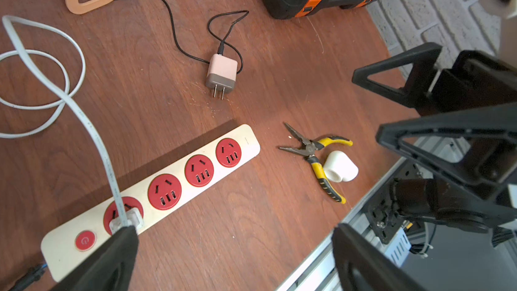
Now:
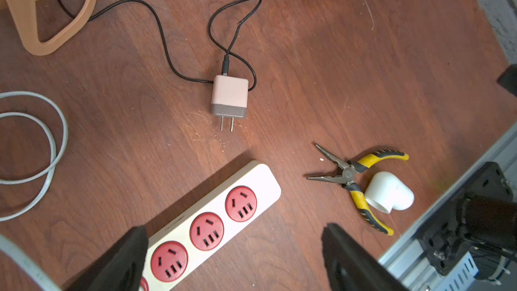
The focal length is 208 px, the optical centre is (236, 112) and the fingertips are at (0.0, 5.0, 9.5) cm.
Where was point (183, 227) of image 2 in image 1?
[179, 163]
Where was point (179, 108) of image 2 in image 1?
[180, 77]
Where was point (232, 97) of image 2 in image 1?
[224, 72]
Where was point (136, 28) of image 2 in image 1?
[152, 13]
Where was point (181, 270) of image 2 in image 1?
[174, 201]
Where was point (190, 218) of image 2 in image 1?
[186, 157]
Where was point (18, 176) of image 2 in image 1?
[28, 104]
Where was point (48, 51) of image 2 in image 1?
[81, 11]
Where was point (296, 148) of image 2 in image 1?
[270, 125]
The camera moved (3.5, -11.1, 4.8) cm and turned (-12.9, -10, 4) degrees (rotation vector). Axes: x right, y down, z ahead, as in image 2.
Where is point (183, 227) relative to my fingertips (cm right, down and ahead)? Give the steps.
Match in image 1: (179, 163)
Lens distortion: small
With the camera's turn undone = (179, 163) rotated by (12.9, 10, -4) degrees = (220, 117)
Shift in y = 117 − 227 = -110 px
Pixels from centre = 117 − 112 = 5 px
Depth = (focal length × move down − pixels from centre × move ahead) / shift = (208 × (-11.1) − 5 × 4.8) / (-110) = (-2308.8 − 24) / (-110) = -2332.8 / (-110) = 21.2 cm
Right of the camera ≈ -5.4 cm
Down from the camera ≈ 10.9 cm
From the fingertips = (right, down, depth) − fingertips = (-5.4, 10.9, 21.2) − (0.0, 5.0, 9.5) = (-5.4, 5.9, 11.7) cm
Between the fingers? no
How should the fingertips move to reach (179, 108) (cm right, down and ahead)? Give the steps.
Match in image 1: (180, 77)
Lens distortion: small
With the camera's turn undone = (180, 77) rotated by (12.9, 10, -4) degrees = (211, 31)
Shift in y = 31 − 108 = -77 px
Pixels from centre = 31 − 112 = -81 px
Depth = (focal length × move down − pixels from centre × move ahead) / shift = (208 × (-11.1) − (-81) × 4.8) / (-77) = (-2308.8 − (-388.8)) / (-77) = -1920 / (-77) = 24.9 cm
Right of the camera = (x − centre x) × depth / focal length = (179 − 236) × 24.9 / 208 = -6.8 cm
Down from the camera = (y − centre y) × depth / focal length = (108 − 112) × 24.9 / 208 = -0.5 cm
From the fingertips = (right, down, depth) − fingertips = (-6.8, -0.5, 24.9) − (0.0, 5.0, 9.5) = (-6.8, -5.5, 15.4) cm
Between the fingers? no
